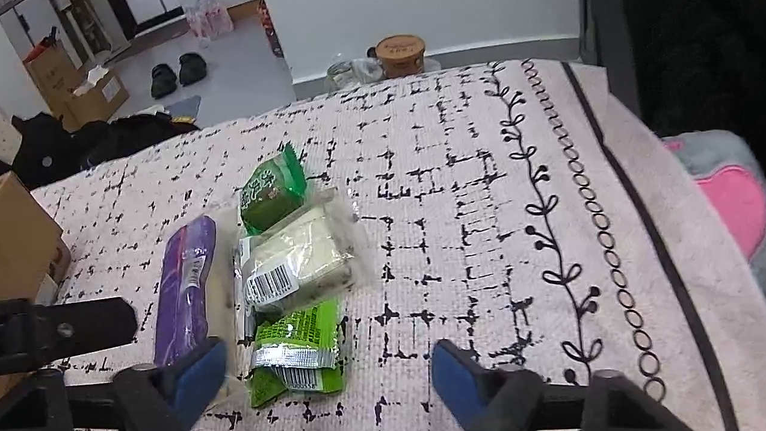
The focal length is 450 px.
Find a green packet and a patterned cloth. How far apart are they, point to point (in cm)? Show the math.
Green packet: at (274, 192), depth ≈ 25.7 cm
Patterned cloth: at (511, 244), depth ≈ 21.1 cm
Difference across the image ≈ 12.6 cm
Depth difference = 25.7 - 21.1 = 4.6 cm
Distance = √(difference across the image² + depth difference²) = √(12.6² + 4.6²) = 13.4 cm
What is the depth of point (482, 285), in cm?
20.6
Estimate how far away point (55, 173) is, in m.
1.320
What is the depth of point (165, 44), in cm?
241.9
